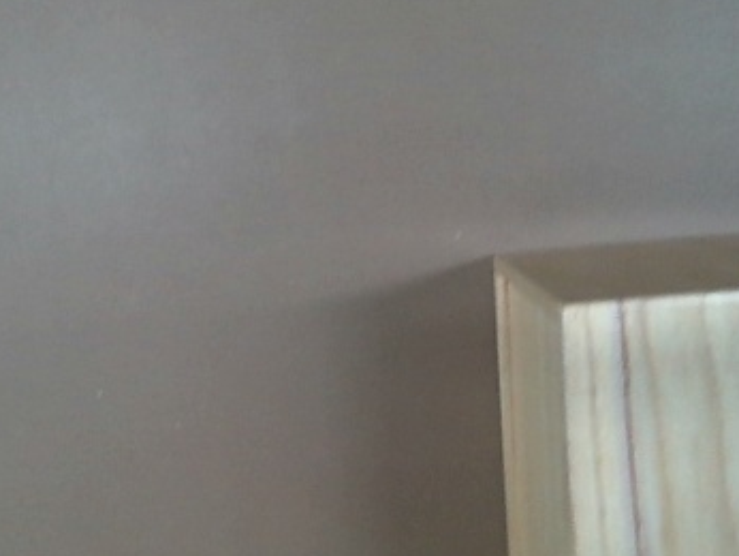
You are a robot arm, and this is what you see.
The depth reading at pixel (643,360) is 0.417 m.
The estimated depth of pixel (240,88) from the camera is 0.605 m.
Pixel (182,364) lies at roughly 0.632 m from the camera.
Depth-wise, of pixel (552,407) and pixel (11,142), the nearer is pixel (552,407).
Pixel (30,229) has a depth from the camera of 0.617 m.
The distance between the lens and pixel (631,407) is 0.420 m.
